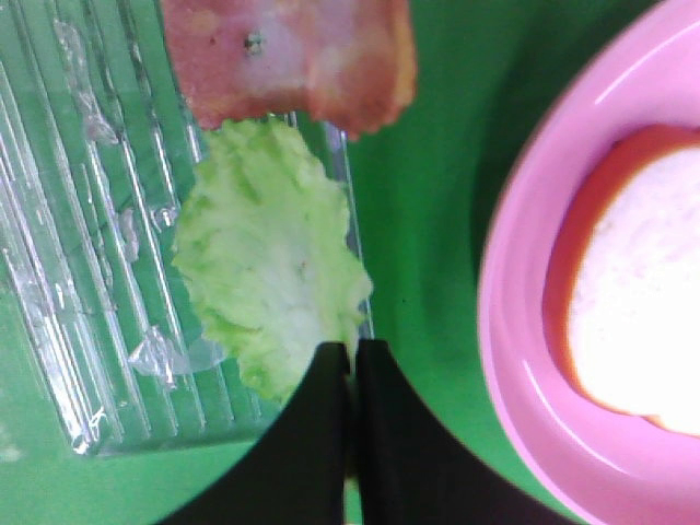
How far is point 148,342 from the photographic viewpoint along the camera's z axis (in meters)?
0.198

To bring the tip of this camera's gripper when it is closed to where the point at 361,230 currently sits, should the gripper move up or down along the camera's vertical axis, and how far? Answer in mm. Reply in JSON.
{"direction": "up", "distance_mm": 35}

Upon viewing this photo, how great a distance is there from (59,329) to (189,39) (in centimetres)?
11.4

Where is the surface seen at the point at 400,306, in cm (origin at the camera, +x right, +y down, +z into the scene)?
(1.9, 2.4, 19.3)

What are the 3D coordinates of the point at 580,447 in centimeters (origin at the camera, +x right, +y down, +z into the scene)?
(8.2, 7.4, 19.3)

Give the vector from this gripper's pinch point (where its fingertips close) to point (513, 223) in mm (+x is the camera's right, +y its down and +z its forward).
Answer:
(49, -36, 40)

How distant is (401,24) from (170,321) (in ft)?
0.488

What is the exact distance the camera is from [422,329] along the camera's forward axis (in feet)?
0.643

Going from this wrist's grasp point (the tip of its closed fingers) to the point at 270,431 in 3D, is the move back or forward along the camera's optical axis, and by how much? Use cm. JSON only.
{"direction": "back", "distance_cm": 3.9}

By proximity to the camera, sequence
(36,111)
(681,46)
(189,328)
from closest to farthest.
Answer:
(681,46), (36,111), (189,328)

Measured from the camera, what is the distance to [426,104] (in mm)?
170

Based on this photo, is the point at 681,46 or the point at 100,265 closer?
the point at 681,46

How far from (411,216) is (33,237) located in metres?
0.129

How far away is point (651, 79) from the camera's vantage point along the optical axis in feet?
0.511

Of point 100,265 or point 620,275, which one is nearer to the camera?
point 620,275

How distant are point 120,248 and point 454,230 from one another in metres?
0.115

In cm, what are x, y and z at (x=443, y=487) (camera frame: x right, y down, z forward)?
(1.2, 3.0, 6.6)

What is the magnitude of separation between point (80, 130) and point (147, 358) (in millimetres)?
83

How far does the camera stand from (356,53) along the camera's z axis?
0.292ft

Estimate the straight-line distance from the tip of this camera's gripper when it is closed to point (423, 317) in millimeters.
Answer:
79

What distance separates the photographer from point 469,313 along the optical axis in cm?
19.4

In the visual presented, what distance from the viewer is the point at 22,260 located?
0.189m

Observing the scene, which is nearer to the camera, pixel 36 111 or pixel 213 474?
pixel 36 111

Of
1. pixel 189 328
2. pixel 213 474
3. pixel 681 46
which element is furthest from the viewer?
pixel 213 474

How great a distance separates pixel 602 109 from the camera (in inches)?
6.16

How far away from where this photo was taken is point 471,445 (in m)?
0.212

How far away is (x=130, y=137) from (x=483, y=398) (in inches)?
6.14
